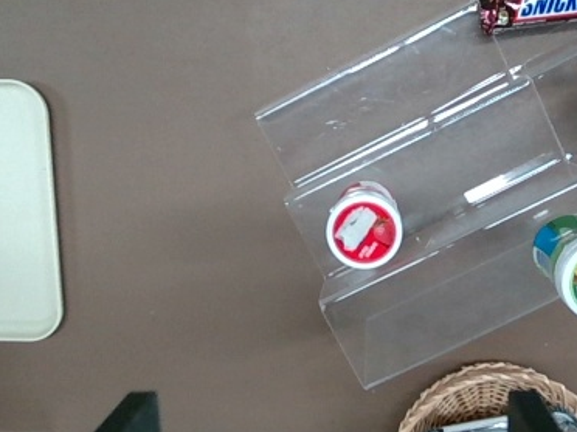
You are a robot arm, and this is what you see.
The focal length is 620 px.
Looking through the camera, the point at <179, 236> is about 0.613 m away.
Going straight from the point at <31, 115> to the point at <480, 364> covers 0.486 m.
The direct distance between the point at <197, 378> and the point at <250, 89> works out to 0.293 m.
The camera sees the point at <79, 11> at a depth of 0.584 m.
The distance between the lens and the point at <250, 89> is 0.571 m.
